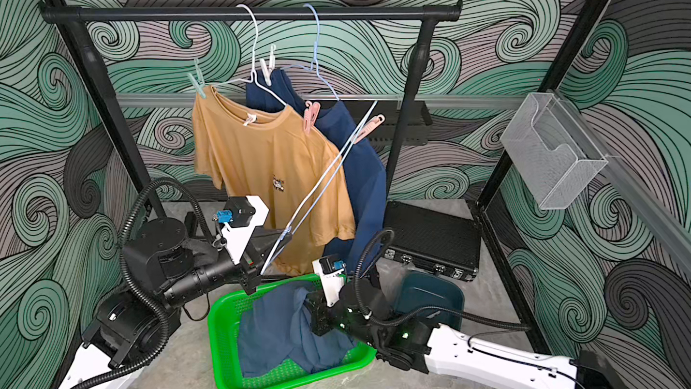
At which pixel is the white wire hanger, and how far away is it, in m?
(255, 79), 0.629 m
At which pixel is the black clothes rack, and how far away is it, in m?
(78, 18), 0.549 m
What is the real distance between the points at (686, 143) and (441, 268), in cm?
54.5
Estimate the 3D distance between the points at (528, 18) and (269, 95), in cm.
67.1
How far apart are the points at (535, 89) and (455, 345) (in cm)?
81.9
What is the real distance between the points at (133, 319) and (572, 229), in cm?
99.7
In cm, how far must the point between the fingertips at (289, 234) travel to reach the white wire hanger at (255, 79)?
29.5
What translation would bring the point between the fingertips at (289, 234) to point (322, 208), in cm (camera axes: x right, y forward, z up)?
6.1, 15.4, 5.1
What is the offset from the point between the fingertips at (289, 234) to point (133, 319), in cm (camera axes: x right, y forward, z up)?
-17.8, -14.2, -9.8
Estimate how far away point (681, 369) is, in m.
0.63
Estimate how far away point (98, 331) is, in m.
0.41
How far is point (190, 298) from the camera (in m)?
0.47
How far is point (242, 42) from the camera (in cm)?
87.4
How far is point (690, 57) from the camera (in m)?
0.61
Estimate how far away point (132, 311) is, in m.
0.41
